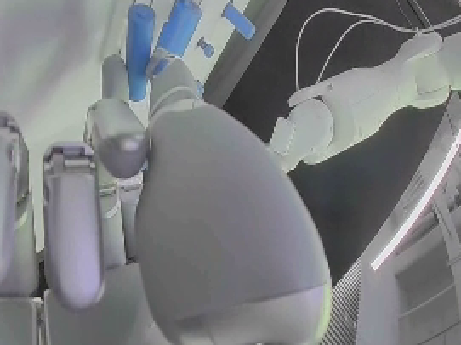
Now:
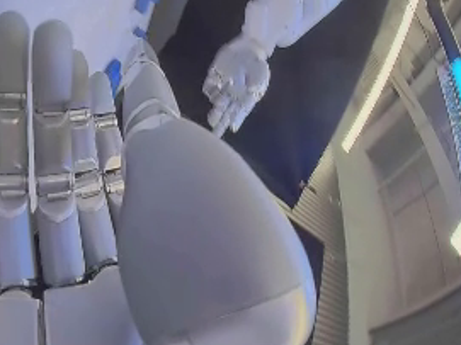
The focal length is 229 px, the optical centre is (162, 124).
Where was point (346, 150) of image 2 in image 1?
[374, 269]
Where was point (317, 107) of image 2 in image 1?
[347, 224]
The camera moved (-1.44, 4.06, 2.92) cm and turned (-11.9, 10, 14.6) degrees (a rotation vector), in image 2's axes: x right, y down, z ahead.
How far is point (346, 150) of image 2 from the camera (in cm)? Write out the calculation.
Match in image 1: (374, 269)
Lens distortion: too large to triangulate
Estimated depth ≈ 198.5 cm
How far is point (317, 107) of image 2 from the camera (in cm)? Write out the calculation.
Match in image 1: (347, 224)
Lens distortion: too large to triangulate
Estimated depth ≈ 97.8 cm
